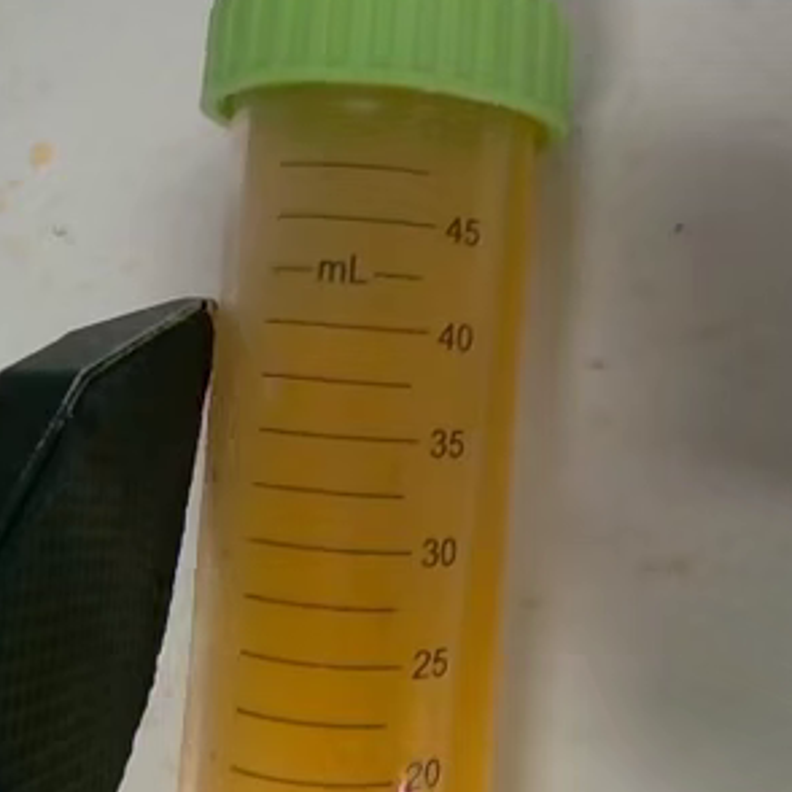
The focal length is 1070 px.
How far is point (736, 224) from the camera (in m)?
0.108
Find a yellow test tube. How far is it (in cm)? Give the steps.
Location: (359, 507)
Endpoints: (210, 429), (511, 441)
Span in pixels = √((511 − 210)² + (441 − 429)²) = 301 px
Real span ≈ 2.8 cm
Depth = focal length × real span ÷ span in pixels = 1070 × 2.8 ÷ 301 = 10.0 cm
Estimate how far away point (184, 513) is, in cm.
9.7
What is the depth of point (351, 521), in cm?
9.2
